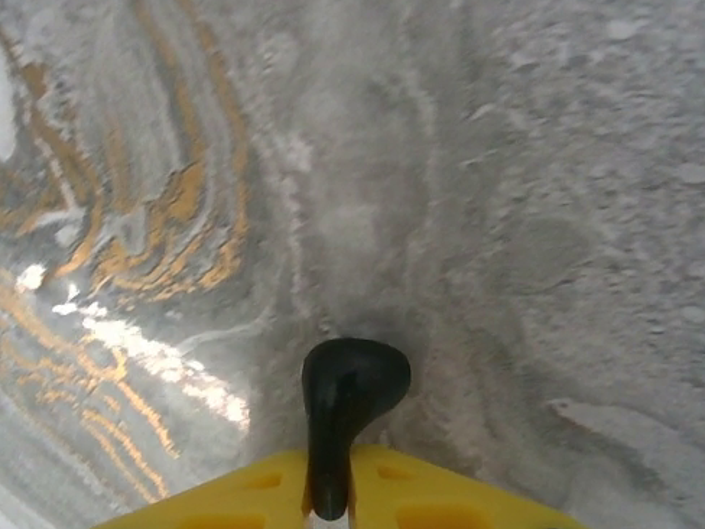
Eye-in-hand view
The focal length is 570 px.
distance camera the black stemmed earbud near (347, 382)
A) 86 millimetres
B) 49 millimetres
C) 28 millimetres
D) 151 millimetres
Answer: A)
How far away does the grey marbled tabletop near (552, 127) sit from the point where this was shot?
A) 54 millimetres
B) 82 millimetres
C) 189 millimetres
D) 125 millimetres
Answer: B)
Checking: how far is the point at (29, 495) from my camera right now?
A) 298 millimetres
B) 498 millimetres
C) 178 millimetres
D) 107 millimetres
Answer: D)
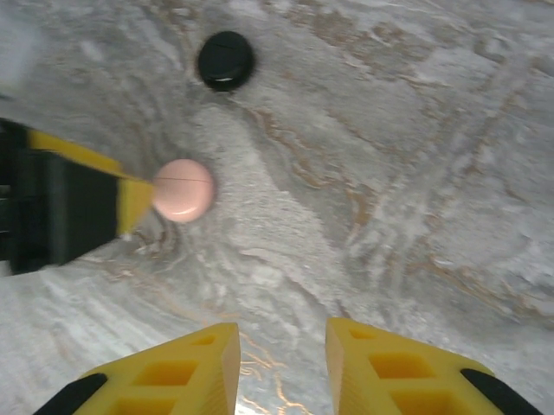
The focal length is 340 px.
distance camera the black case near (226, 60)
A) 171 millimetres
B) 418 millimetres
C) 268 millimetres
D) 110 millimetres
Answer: C)
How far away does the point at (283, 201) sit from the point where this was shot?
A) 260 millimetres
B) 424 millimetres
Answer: A)
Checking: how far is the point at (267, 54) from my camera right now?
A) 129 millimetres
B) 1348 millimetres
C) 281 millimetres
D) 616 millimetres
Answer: C)
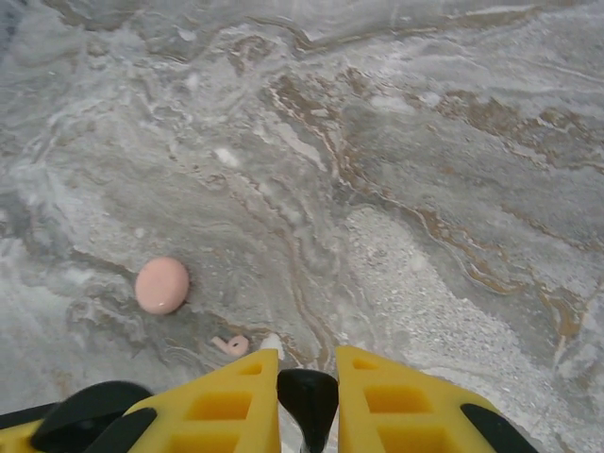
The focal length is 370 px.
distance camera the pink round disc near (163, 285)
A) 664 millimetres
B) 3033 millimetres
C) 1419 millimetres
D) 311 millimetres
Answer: D)
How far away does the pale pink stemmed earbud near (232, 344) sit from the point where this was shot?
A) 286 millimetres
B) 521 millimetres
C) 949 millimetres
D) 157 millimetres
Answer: A)
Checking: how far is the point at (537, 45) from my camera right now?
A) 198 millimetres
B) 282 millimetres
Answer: B)
